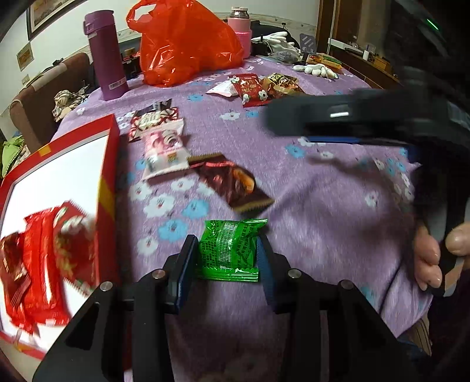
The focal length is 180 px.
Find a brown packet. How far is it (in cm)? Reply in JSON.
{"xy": [234, 183], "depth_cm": 14.7}
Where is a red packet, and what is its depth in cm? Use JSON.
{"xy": [252, 93], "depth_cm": 25.0}
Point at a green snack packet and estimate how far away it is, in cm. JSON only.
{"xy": [227, 244], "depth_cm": 10.8}
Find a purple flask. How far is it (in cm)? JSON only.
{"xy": [110, 66], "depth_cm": 24.7}
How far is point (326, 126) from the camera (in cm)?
6.0
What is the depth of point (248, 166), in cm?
17.9
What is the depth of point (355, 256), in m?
0.116
